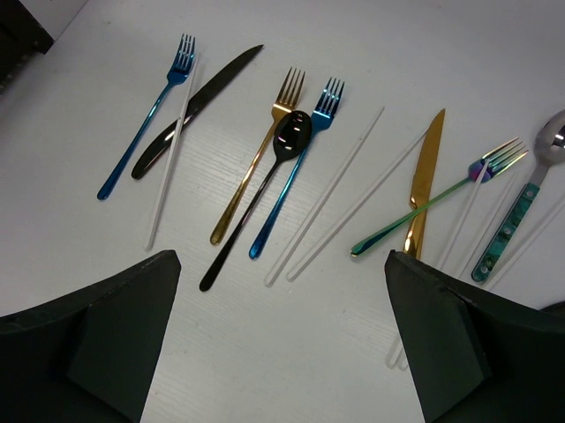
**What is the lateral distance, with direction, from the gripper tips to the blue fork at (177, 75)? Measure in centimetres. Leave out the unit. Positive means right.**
-12

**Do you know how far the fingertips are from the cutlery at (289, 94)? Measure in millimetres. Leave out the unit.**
286

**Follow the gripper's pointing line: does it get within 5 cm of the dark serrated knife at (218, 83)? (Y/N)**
N.

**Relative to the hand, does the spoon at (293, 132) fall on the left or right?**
right

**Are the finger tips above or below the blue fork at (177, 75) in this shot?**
Below.

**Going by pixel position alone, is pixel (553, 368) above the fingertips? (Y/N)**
N.

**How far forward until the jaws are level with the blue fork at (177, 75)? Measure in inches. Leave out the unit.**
12

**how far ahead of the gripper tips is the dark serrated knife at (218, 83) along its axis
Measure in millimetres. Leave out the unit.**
289

